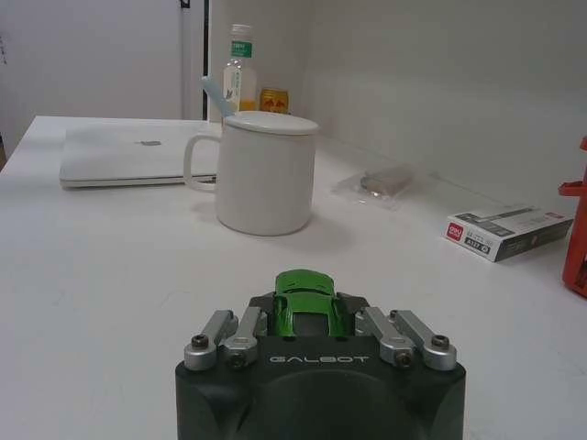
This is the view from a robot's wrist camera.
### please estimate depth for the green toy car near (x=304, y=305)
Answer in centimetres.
19.5 cm

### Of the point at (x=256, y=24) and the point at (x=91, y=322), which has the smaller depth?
The point at (x=91, y=322)

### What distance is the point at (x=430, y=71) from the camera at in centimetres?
56.7 cm

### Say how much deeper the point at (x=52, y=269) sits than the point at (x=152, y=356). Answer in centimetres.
5.9 cm

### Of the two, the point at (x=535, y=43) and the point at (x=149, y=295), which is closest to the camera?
The point at (x=149, y=295)

